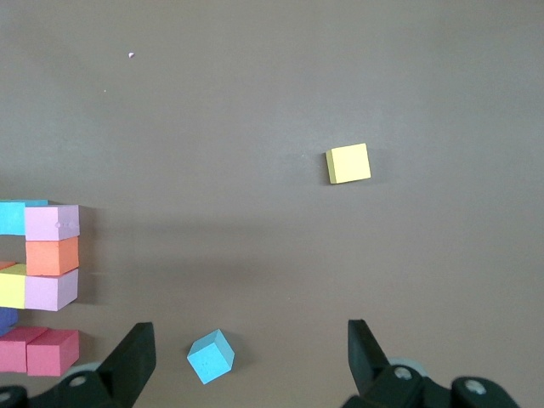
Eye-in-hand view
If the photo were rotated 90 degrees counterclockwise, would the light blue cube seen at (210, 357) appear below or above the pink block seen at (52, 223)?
above
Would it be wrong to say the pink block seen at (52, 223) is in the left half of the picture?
no
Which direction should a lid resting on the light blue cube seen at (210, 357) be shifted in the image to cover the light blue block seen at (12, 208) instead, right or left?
left
